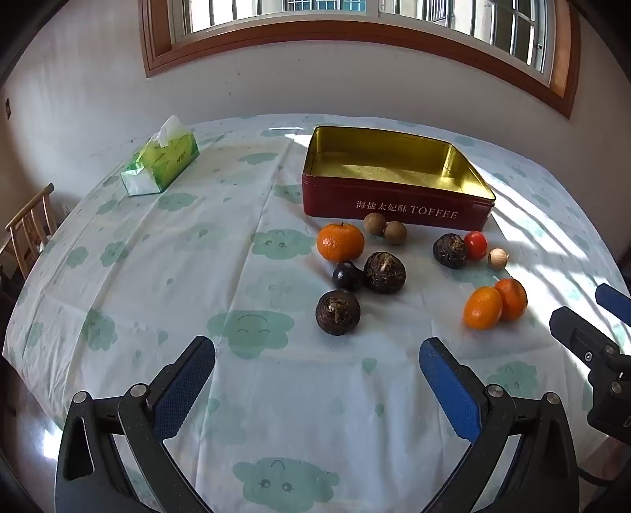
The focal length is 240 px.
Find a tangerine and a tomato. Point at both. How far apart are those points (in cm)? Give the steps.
Tangerine: at (340, 243), depth ≈ 20.5 cm
Tomato: at (476, 243), depth ≈ 21.5 cm
Difference in the image plane ≈ 14.8 cm
Depth difference = 21.5 − 20.5 = 1.0 cm
Straight-line distance = √(difference in the image plane² + depth difference²) = √(14.8² + 1.0²) = 14.8 cm
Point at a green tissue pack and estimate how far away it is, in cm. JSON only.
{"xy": [167, 154], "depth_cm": 31.9}
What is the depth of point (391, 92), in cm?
54.8
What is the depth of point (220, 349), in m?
0.172
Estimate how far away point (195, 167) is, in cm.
36.8
